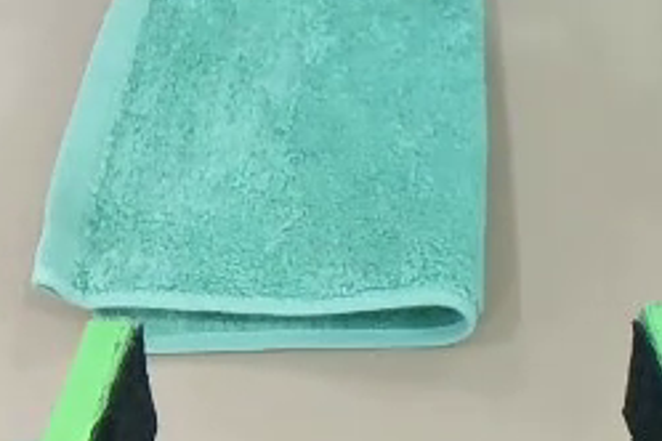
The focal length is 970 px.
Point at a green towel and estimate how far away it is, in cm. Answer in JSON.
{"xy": [269, 187], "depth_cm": 39.6}
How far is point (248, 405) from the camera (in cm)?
34.1
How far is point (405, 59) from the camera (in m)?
0.436
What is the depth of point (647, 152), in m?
0.407
